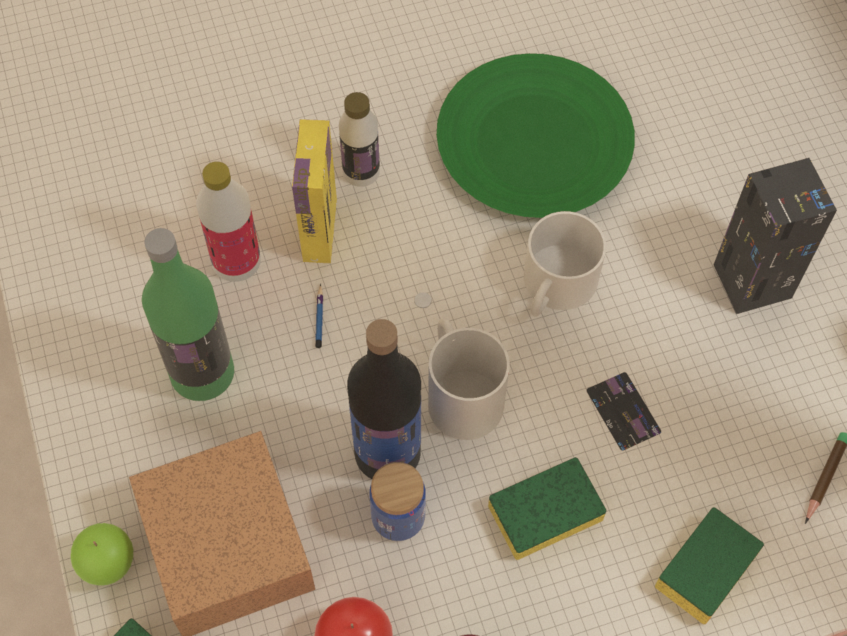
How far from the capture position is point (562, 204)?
5.619 feet

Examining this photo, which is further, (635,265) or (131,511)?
(635,265)

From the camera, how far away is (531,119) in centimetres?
178.6

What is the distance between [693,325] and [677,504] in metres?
0.228

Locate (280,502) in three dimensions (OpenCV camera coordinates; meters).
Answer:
(-0.152, 0.195, 1.470)

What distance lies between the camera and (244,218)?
1.575 meters

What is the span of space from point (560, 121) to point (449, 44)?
0.628 feet

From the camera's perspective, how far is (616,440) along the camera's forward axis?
5.202ft

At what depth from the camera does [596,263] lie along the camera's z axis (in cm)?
167.5

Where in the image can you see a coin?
(423, 299)

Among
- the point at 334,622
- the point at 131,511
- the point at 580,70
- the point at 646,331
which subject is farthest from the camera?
the point at 580,70

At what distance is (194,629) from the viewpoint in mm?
1464

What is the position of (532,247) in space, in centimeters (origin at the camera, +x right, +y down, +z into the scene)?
(13.1, -8.5, 166.5)

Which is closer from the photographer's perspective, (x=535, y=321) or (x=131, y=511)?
(x=131, y=511)

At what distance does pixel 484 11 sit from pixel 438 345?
0.570m

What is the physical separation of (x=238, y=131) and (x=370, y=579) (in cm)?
61.7

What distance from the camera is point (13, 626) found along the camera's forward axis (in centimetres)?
223.5

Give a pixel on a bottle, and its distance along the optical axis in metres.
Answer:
[185, 321], 1.438 metres

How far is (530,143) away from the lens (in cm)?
177.0
